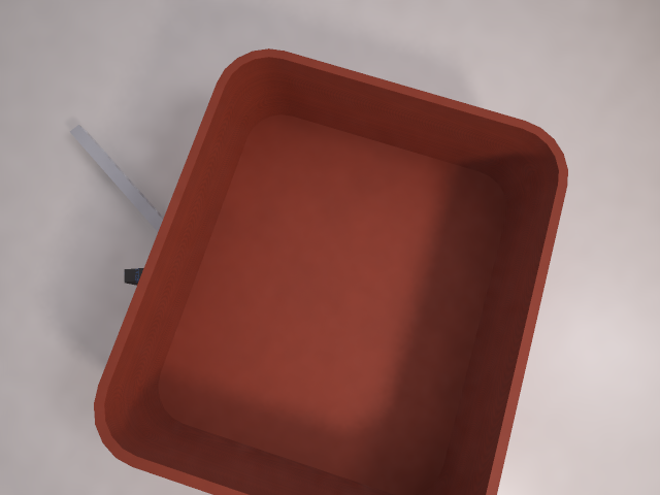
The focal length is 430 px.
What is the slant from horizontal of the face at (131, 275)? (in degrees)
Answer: 1
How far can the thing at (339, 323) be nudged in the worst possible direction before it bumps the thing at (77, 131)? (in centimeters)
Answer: 1
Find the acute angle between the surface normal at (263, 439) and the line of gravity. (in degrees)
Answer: 0
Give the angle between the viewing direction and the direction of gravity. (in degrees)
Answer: 10
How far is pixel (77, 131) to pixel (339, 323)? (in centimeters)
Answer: 34
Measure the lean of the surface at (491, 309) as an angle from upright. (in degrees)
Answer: 0
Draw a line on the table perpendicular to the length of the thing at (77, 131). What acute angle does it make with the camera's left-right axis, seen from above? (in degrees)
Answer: 45
